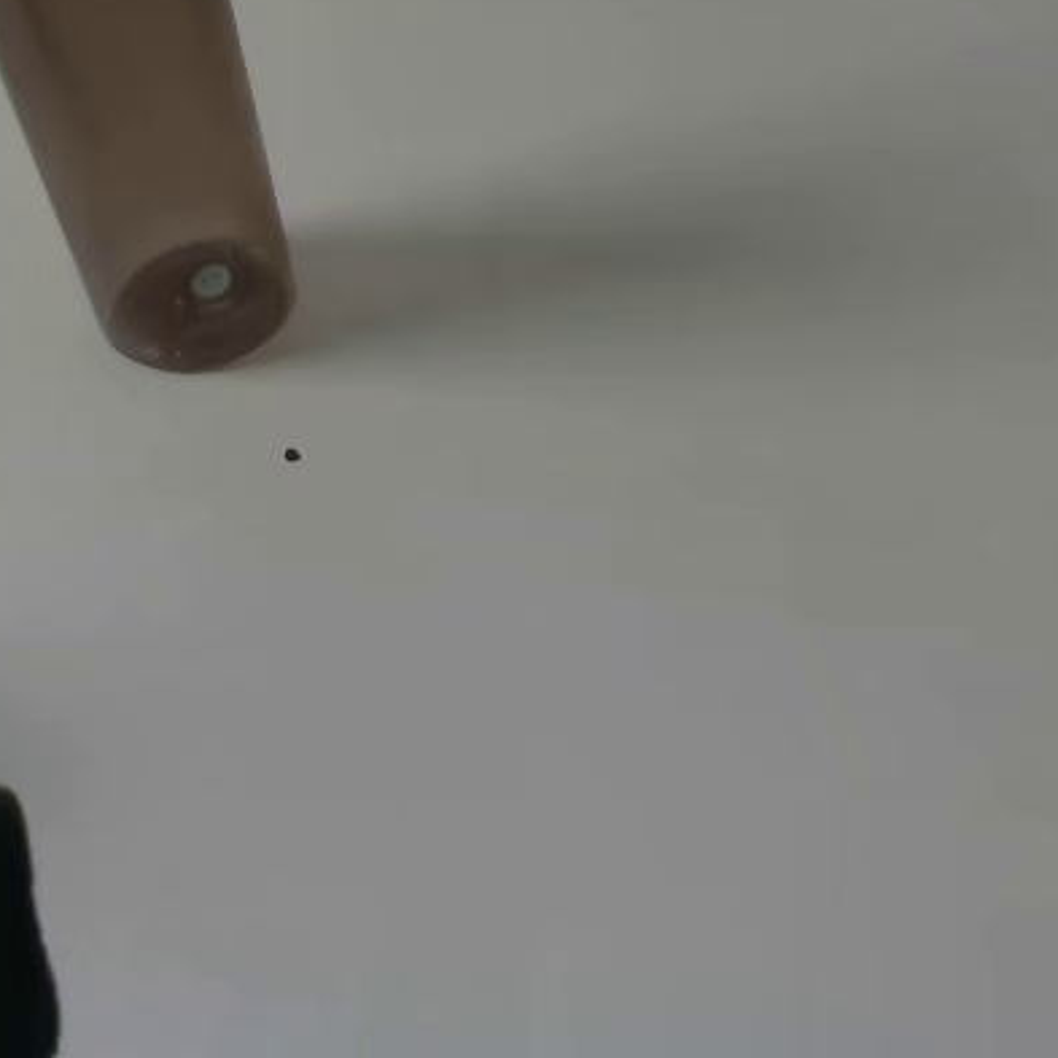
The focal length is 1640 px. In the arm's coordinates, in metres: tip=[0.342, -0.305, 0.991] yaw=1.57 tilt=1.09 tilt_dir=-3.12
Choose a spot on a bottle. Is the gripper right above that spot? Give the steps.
Bottle: at (117, 87)
Going straight down, the gripper lands: below the picture
Offset right in the picture ~ -0.131 m
Offset up in the picture ~ 0.293 m
Picture right, in the arm's axes = (cos(yaw), sin(yaw)) = (cos(1.57), sin(1.57)) = (0.001, 1.000)
Picture up, in the arm's axes = (-sin(yaw), cos(yaw)) = (-1.000, 0.001)
Move = offset right * picture right + offset up * picture up = -0.131 * (0.001, 1.000) + 0.293 * (-1.000, 0.001) = (-0.293, -0.131) m
Goal = tip + move = (0.342, -0.305) + (-0.293, -0.131) = (0.049, -0.436) m
Distance to move = sqrt((-0.293)**2 + (-0.131)**2) = 0.321 m
Lined up (within 0.02 m)? 0.321 >= 0.02, so no
